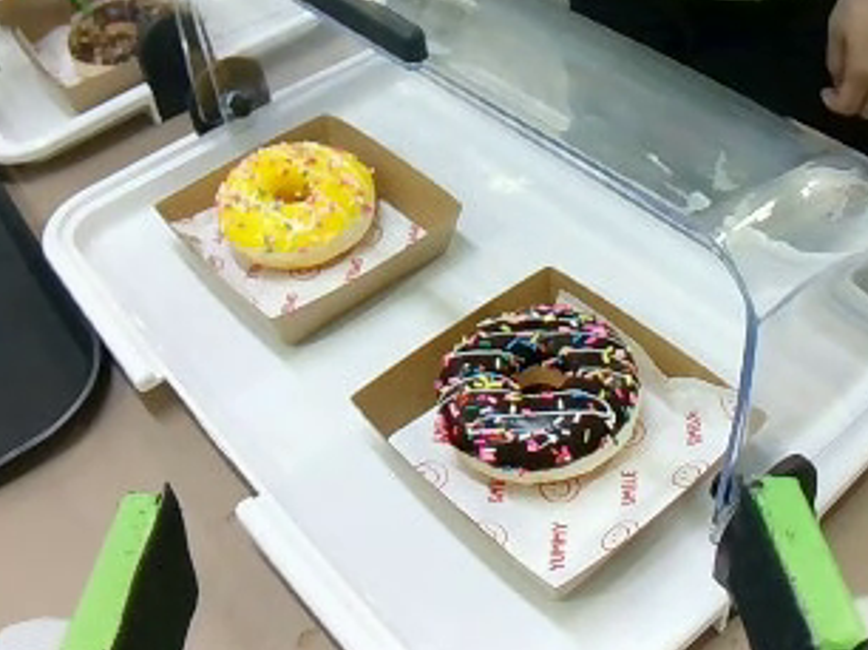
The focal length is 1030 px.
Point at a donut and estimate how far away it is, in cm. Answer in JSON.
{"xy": [540, 387], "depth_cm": 45.6}
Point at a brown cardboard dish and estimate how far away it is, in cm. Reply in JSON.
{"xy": [421, 202], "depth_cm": 59.4}
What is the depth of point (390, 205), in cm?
61.1
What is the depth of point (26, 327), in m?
0.562
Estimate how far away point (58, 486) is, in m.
0.470
